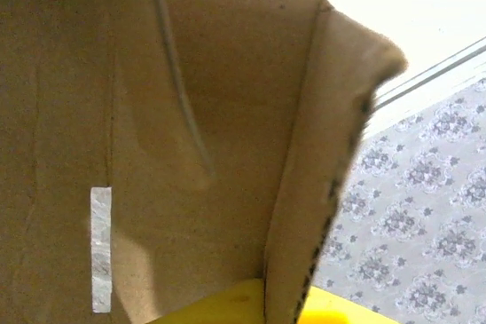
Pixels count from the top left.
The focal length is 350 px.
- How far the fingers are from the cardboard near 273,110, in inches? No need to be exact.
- The gap is 2 in.
